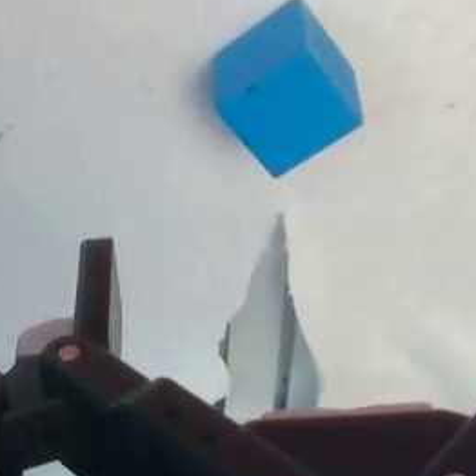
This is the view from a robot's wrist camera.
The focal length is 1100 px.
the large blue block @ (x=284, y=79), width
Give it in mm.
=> Somewhere near 61 mm.
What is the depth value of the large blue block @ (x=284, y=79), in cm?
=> Somewhere near 48.6 cm.
